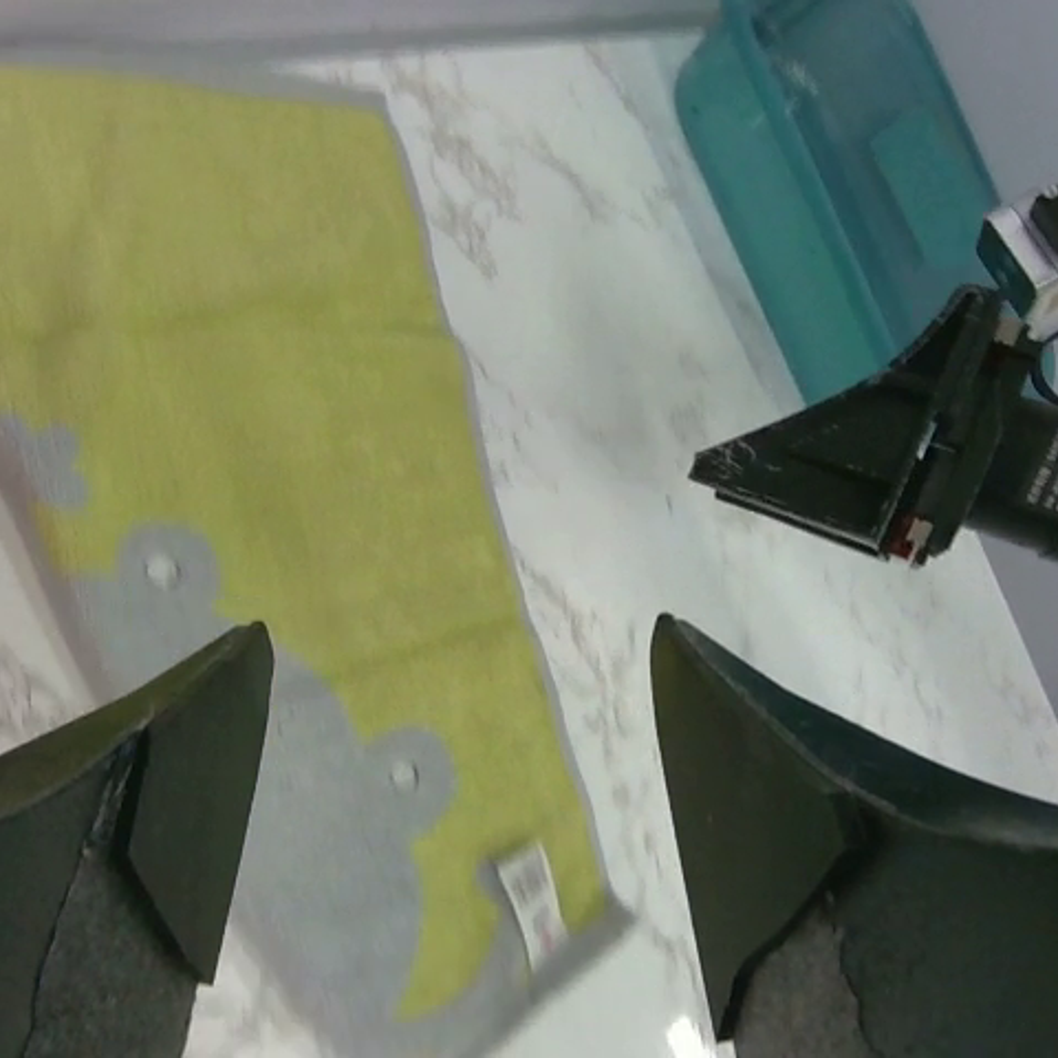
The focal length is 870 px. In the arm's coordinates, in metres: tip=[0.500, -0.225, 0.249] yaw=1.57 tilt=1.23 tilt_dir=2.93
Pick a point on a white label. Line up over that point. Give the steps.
White label: pixel (525, 876)
Spot straight below the gripper: (168, 726)
Gap right in the picture ≈ 0.174 m
Gap up in the picture ≈ -0.065 m
Picture right, in the arm's axes = (cos(yaw), sin(yaw)) = (cos(1.57), sin(1.57)) = (0.001, 1.000)
Picture up, in the arm's axes = (-sin(yaw), cos(yaw)) = (-1.000, 0.001)
Move = gap right × picture right + gap up × picture up = 0.174 × (0.001, 1.000) + (-0.065) × (-1.000, 0.001) = (0.065, 0.174) m
Goal = tip + move = (0.500, -0.225) + (0.065, 0.174) = (0.565, -0.051) m
Distance to move = √(0.065² + 0.174²) = 0.186 m
Already lined up (within 0.02 m)? 0.186 ≥ 0.02, so no
